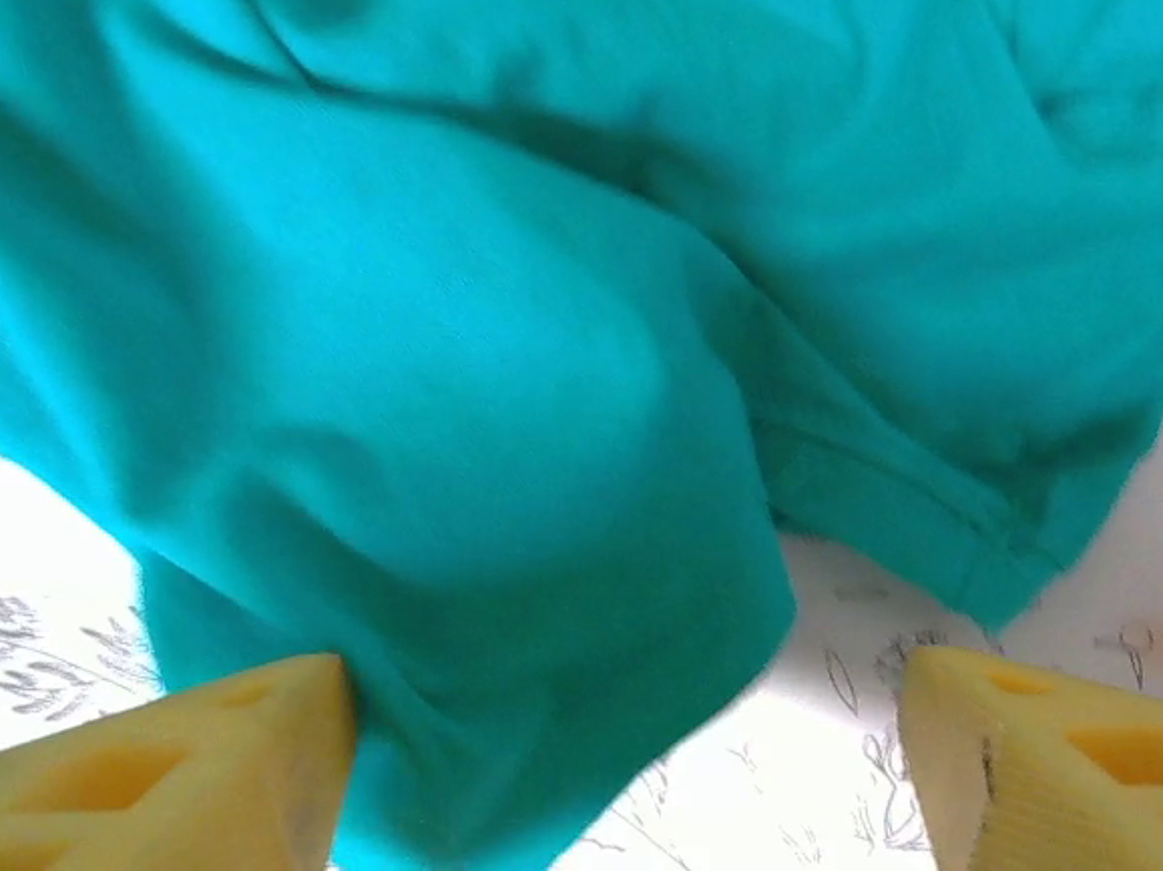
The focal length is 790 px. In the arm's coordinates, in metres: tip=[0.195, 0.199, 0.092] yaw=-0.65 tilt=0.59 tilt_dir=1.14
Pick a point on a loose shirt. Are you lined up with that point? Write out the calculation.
Loose shirt: at (575, 209)
Going straight down, the gripper lands at: (647, 654)
Gap right in the picture: about -0.009 m
Gap up in the picture: about 0.066 m
Picture right, in the arm's axes = (cos(yaw), sin(yaw)) = (cos(-0.65), sin(-0.65)) = (0.796, -0.605)
Picture up, in the arm's axes = (-sin(yaw), cos(yaw)) = (0.605, 0.796)
Move = gap right * picture right + gap up * picture up = -0.009 * (0.796, -0.605) + 0.066 * (0.605, 0.796) = (0.033, 0.058) m
Target = tip + move = (0.195, 0.199) + (0.033, 0.058) = (0.228, 0.257) m
Length of the move = sqrt(0.033^2 + 0.058^2) = 0.067 m
Lined up (within 0.02 m)? 0.067 >= 0.02, so no
